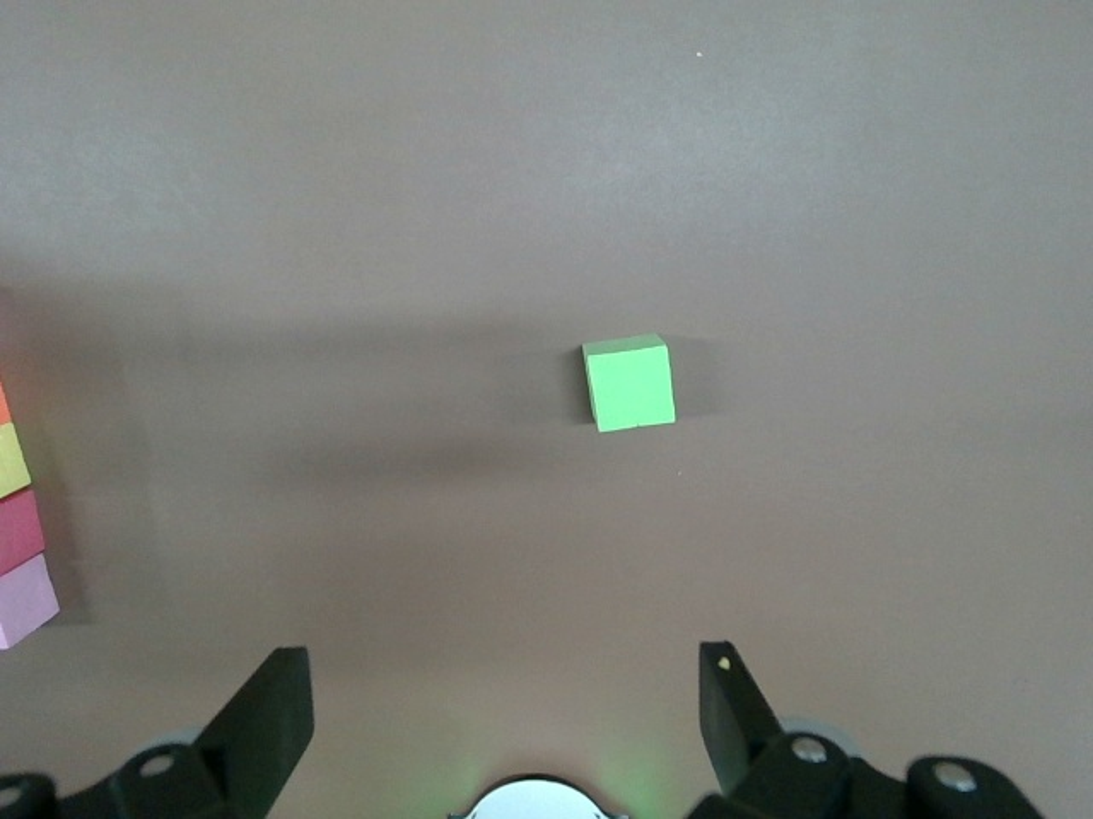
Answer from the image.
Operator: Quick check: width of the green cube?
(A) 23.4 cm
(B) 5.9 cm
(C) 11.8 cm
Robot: B
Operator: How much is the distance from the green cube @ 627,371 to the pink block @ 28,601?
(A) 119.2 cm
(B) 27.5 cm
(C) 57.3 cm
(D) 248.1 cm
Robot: C
